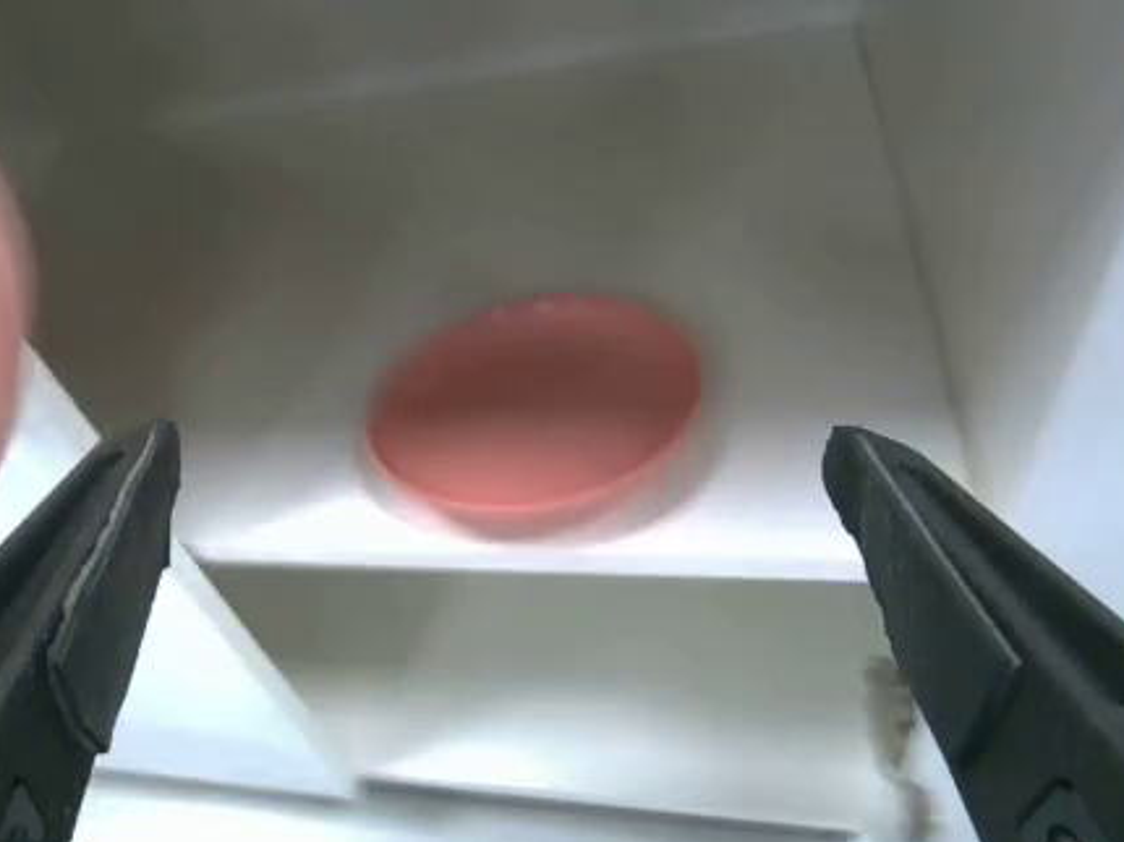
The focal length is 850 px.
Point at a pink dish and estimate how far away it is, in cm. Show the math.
Location: (534, 406)
Opposite edges: (367, 415), (699, 415)
Size in pixels = 699 − 367 = 332 px
Physical size ≈ 17.2 cm
Depth = focal length × physical size / size in pixels = 850 × 17.2 / 332 = 44.0 cm
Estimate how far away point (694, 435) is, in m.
0.417
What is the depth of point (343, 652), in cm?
70.9
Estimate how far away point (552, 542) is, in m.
0.387
